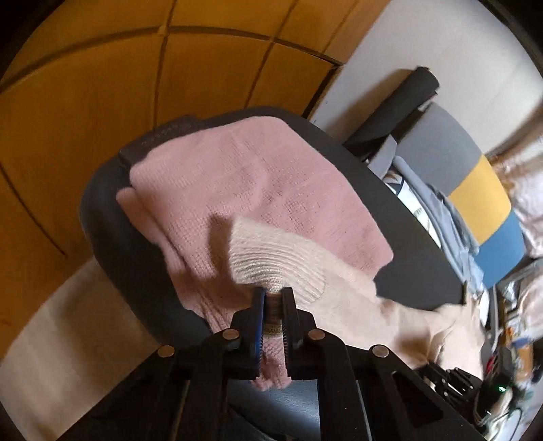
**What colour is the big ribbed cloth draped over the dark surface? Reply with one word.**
Pink

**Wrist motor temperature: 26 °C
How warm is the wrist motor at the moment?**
26 °C

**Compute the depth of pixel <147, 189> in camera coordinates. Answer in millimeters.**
174 millimetres

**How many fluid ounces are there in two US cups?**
Two US cups hold 16 US fluid ounces.

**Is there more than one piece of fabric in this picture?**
Yes, there is more than one piece of fabric in view.

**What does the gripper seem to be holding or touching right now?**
A pale beige cloth

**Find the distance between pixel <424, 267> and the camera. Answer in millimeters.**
380 millimetres

